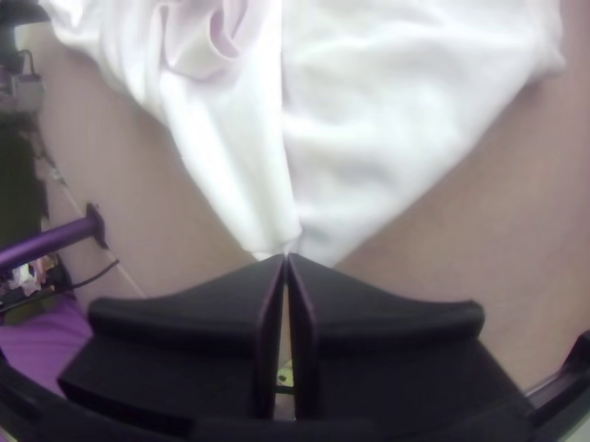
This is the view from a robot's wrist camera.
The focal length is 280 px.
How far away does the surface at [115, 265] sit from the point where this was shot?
32.4 centimeters.
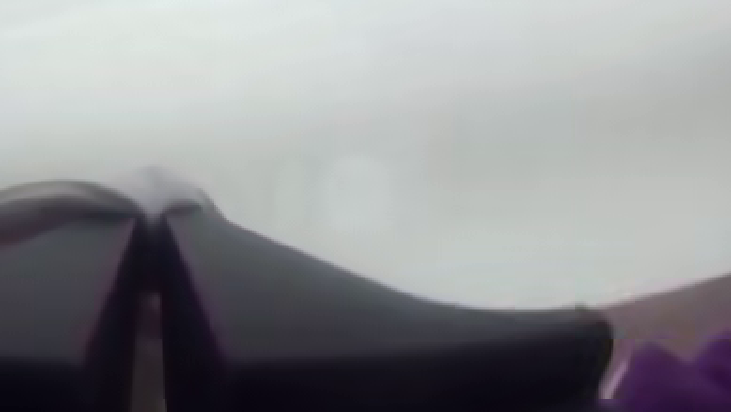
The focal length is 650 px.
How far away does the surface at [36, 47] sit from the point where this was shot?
45.2 centimeters.
